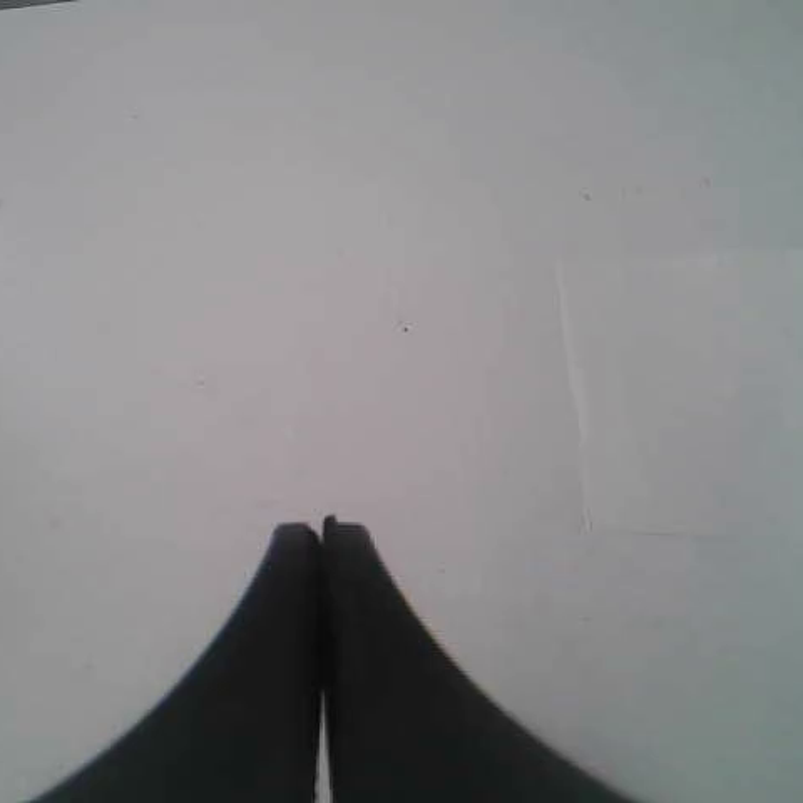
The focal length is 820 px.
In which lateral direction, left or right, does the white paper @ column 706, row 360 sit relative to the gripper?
right
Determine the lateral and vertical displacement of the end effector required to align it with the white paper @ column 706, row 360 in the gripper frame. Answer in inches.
5.8 right, 1.4 down
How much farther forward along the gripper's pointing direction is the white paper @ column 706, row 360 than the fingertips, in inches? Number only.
7.5
